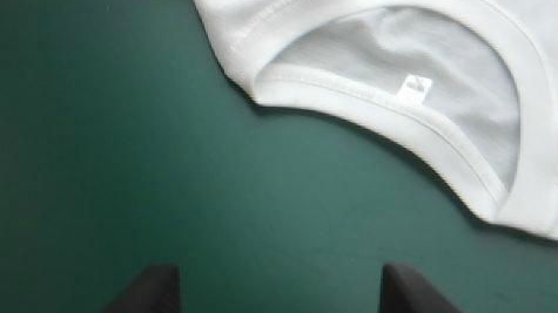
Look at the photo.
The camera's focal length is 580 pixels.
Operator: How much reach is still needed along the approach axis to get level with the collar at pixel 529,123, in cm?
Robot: 20.4 centimetres
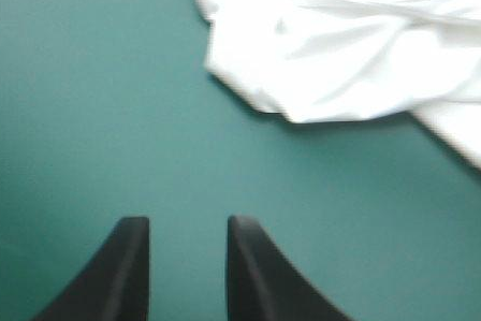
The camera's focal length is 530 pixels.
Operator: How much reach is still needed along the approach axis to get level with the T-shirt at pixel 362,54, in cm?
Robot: 28.9 centimetres
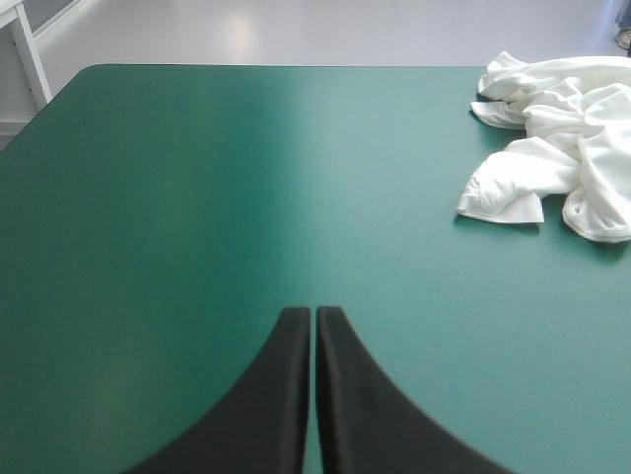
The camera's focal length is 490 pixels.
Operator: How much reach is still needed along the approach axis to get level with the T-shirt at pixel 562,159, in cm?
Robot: 35.3 centimetres
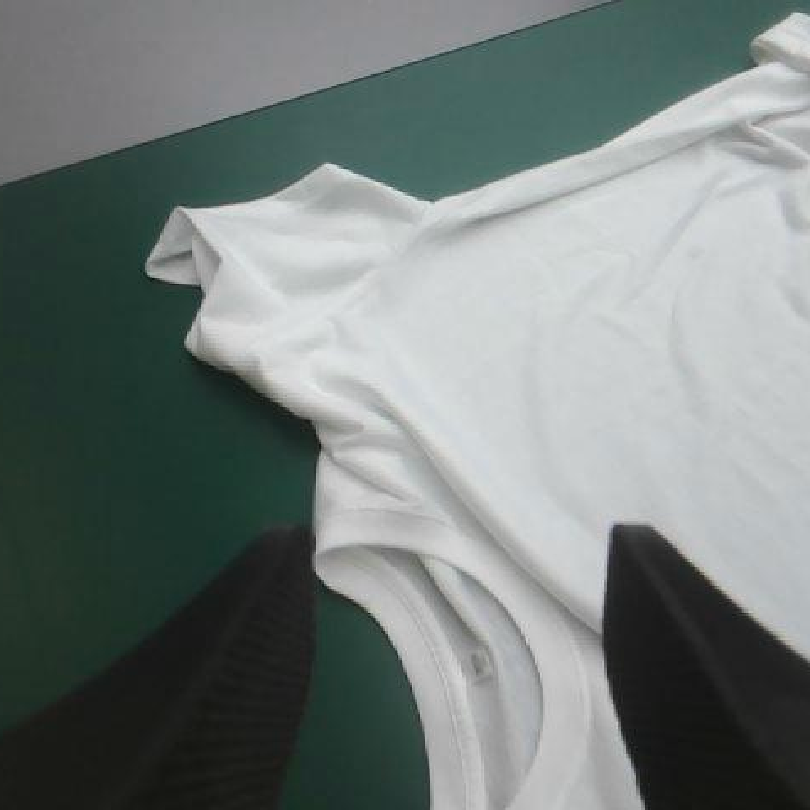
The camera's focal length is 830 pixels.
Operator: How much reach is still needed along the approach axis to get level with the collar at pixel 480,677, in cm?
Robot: 23.9 centimetres
